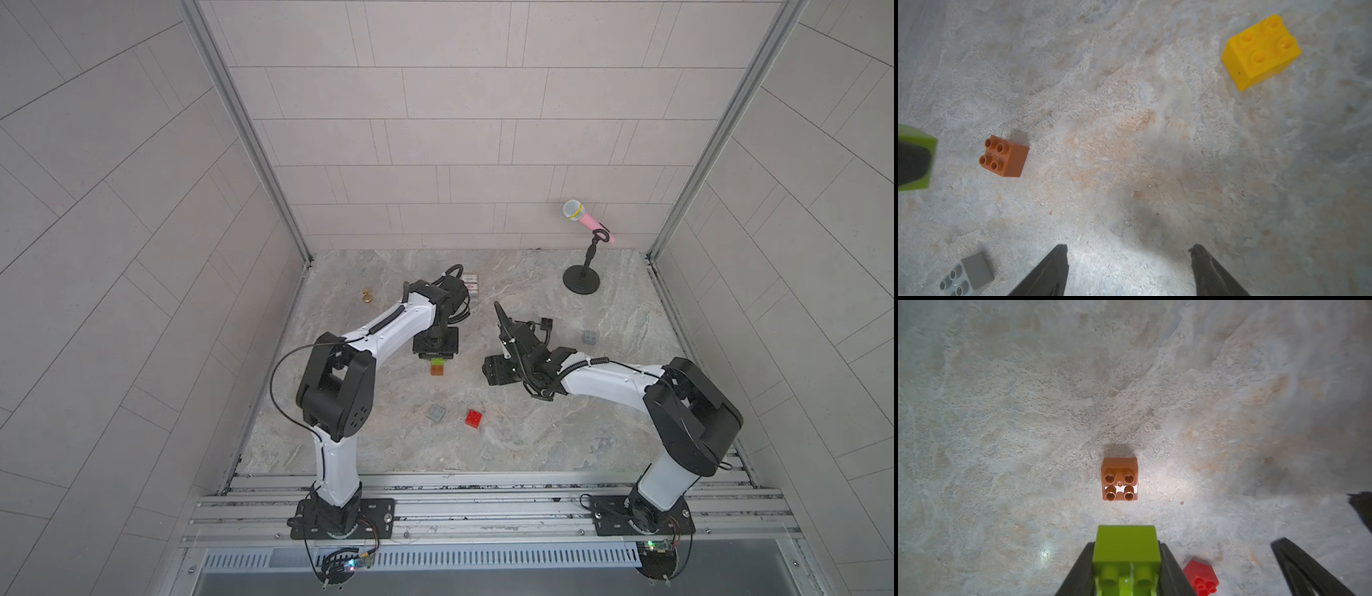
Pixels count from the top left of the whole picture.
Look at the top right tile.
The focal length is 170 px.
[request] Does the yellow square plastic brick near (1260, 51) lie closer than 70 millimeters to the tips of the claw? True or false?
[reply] False.
